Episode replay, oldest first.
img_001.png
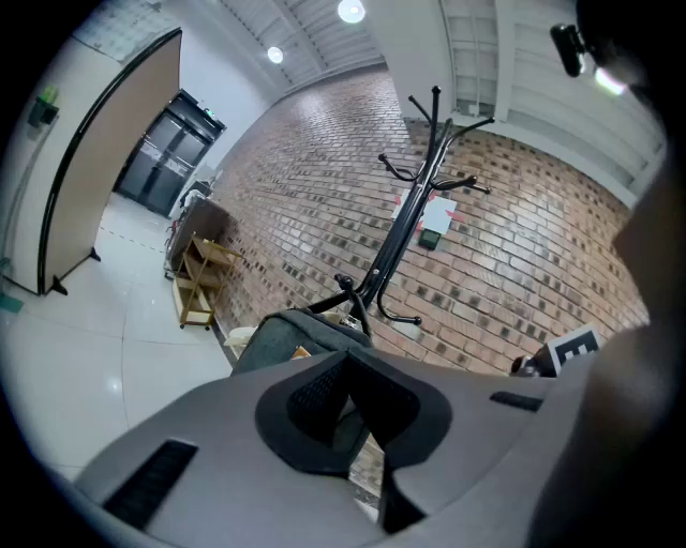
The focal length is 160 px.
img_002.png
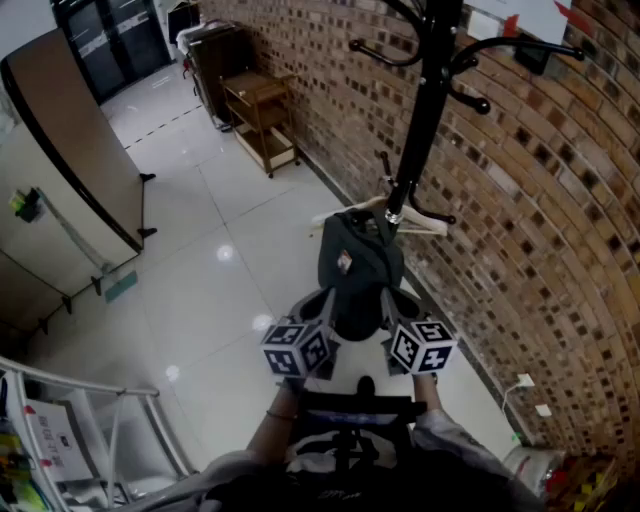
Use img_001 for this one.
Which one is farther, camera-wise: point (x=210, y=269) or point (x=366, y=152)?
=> Point (x=210, y=269).
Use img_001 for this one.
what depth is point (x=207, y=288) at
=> Approximately 141.6 cm.
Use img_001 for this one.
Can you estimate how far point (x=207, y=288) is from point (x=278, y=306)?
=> Approximately 113.7 cm.
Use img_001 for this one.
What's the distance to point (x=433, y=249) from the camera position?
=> Approximately 68.7 cm.
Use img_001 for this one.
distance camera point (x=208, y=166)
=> Approximately 279.2 cm.
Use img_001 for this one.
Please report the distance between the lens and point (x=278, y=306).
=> Approximately 96.7 cm.
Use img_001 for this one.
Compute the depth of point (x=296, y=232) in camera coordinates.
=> Approximately 107.3 cm.
